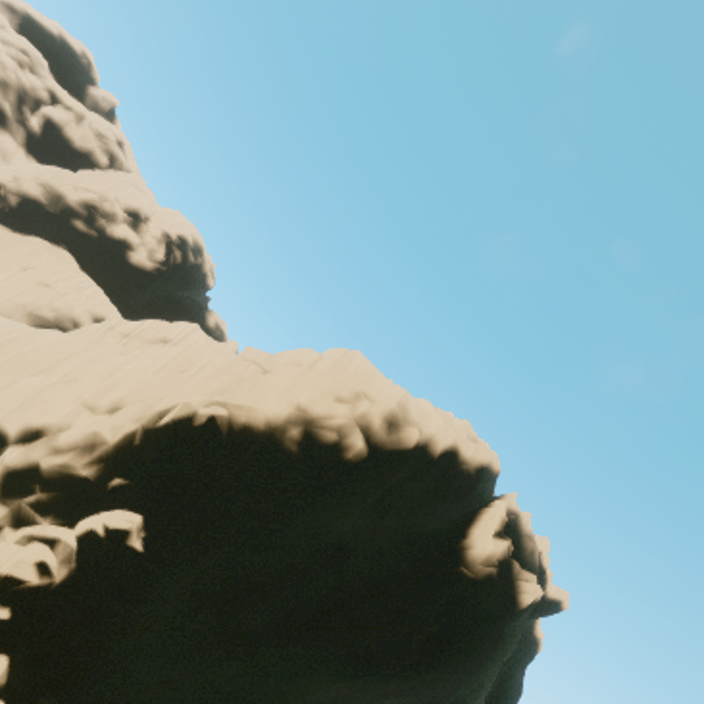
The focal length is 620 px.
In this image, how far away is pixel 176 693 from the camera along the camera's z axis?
21.8 meters

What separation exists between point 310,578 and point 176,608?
193 inches

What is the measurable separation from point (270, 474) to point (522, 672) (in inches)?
1046

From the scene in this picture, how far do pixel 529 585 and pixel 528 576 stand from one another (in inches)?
15.6

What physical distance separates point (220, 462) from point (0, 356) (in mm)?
20896

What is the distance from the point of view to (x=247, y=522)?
21.0 metres

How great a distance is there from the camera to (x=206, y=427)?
65.2 feet

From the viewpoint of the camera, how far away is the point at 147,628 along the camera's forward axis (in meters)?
19.2

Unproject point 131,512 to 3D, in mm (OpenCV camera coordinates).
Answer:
(-6975, 5006, 18953)

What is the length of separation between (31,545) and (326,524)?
10086 millimetres

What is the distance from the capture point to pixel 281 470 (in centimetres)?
2157

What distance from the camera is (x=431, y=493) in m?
24.8

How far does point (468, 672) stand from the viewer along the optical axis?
2363 centimetres

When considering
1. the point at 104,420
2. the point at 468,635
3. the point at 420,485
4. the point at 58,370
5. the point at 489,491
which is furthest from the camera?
the point at 58,370

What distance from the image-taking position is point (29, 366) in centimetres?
3359

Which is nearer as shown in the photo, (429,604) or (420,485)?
(429,604)

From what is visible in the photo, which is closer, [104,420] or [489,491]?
[104,420]

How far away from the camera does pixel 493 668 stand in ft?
83.8

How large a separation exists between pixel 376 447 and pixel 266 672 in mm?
8563

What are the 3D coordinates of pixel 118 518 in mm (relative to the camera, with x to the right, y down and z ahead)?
(-7296, 5122, 18658)

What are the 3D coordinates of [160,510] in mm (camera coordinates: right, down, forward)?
(-6108, 4959, 19170)

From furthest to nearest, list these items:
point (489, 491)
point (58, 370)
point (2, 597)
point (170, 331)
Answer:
point (170, 331)
point (58, 370)
point (489, 491)
point (2, 597)

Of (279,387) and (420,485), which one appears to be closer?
(279,387)
